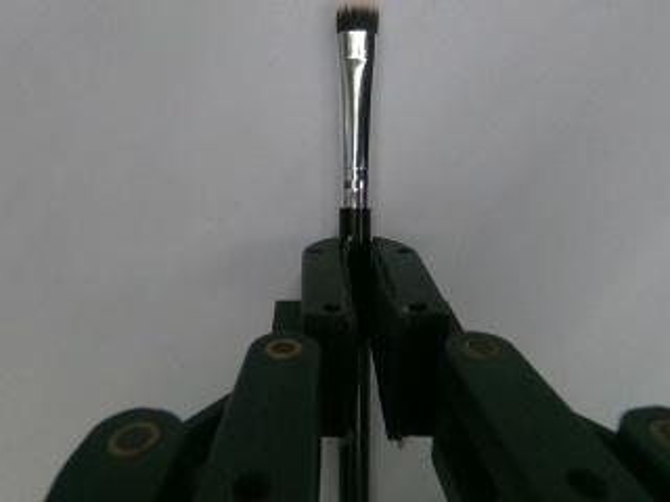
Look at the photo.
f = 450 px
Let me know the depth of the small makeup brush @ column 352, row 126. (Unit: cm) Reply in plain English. About 10.6 centimeters.
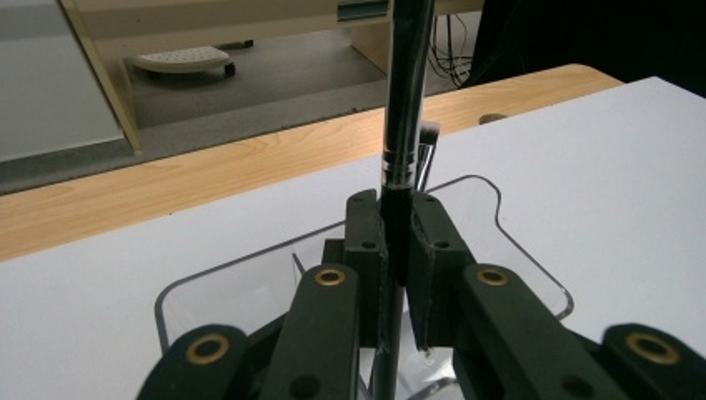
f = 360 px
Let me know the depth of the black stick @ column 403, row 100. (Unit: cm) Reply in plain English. About 7.9 centimeters.
